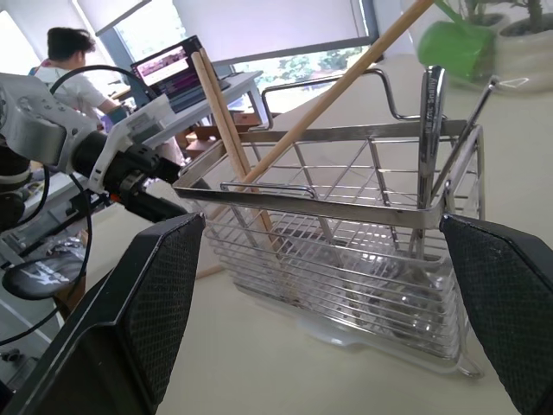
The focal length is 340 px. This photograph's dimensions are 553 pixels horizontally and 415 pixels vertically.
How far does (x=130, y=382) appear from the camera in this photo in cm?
6.2

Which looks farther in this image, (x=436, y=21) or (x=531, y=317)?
(x=436, y=21)

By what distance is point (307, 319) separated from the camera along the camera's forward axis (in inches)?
12.43

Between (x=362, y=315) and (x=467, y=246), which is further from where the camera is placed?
(x=362, y=315)

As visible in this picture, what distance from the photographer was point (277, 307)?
13.29 inches

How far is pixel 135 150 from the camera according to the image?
34.1 cm

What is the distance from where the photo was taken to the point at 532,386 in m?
0.066

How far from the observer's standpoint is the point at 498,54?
0.494 m

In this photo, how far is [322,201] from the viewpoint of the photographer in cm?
17.3

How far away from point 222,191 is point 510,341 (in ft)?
0.613

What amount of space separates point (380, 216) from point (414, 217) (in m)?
0.015

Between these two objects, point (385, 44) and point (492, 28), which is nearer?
point (385, 44)

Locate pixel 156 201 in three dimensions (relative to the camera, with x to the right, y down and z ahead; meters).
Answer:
(-0.118, -0.006, 0.345)

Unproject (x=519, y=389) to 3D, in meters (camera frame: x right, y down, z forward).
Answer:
(0.050, 0.037, 0.069)

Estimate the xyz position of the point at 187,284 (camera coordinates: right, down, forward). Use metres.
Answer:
(-0.022, 0.019, 0.086)

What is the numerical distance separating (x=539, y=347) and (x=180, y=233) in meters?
0.078

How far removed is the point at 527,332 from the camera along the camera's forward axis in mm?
67

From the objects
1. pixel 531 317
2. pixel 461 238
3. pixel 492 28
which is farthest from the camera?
pixel 492 28

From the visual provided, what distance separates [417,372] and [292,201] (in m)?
0.163

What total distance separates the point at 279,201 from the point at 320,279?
100 millimetres

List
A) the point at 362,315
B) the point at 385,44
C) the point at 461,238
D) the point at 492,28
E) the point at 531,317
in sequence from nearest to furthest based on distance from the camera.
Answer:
the point at 531,317, the point at 461,238, the point at 385,44, the point at 362,315, the point at 492,28

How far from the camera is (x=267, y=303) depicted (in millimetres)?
351
